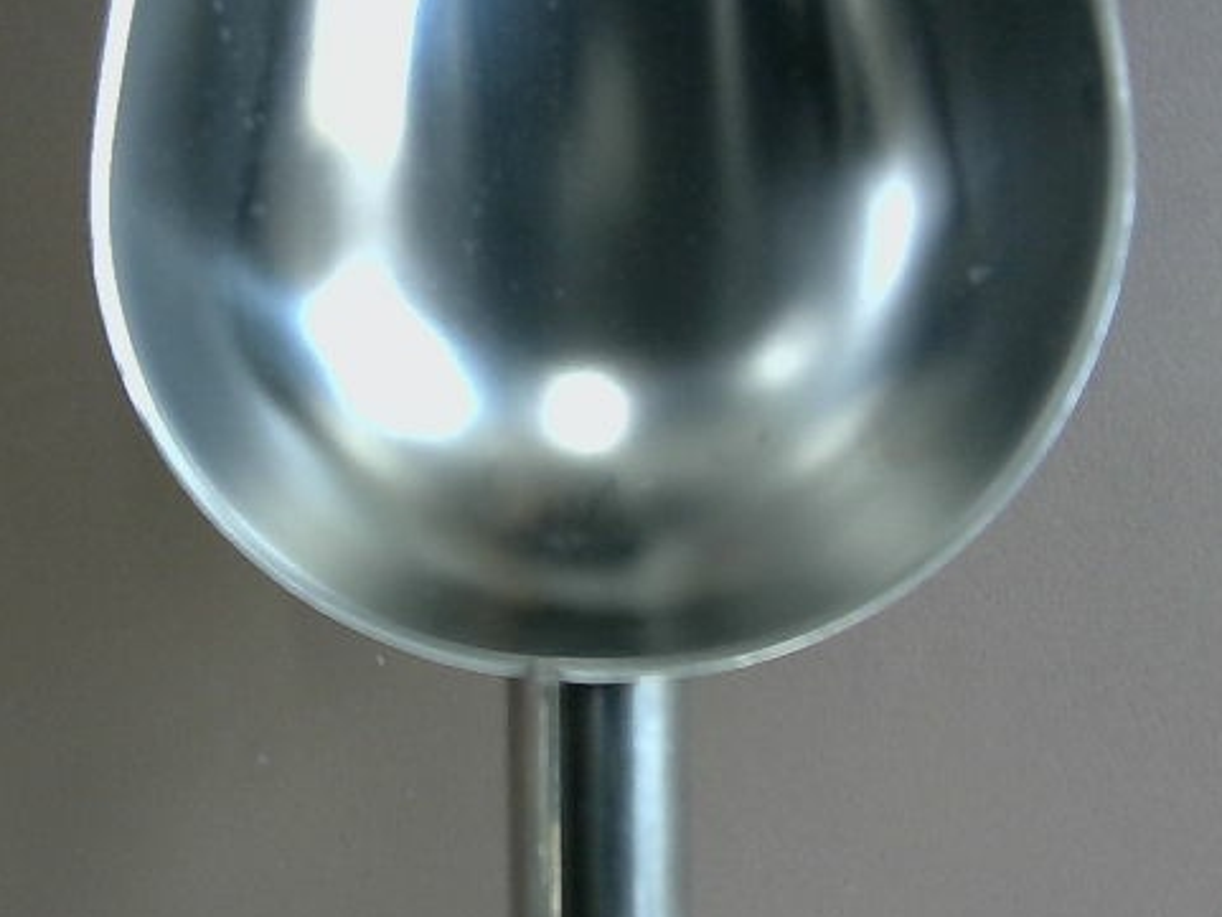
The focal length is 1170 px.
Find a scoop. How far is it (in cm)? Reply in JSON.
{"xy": [611, 260], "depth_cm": 13.8}
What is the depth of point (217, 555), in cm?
20.2
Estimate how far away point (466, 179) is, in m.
0.14
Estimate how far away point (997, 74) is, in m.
0.14
